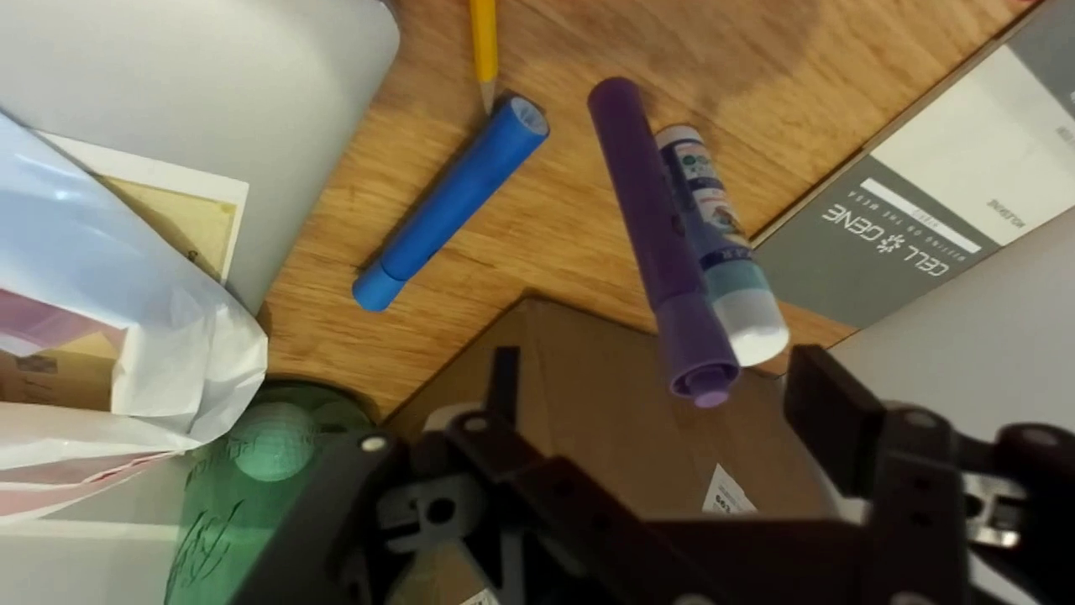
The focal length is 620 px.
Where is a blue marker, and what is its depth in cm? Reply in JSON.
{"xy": [513, 135], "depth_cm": 20.9}
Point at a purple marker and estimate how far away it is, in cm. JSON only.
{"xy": [700, 358], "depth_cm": 15.4}
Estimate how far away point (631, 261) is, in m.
0.300
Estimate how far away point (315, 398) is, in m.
0.342
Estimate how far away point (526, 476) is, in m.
0.096
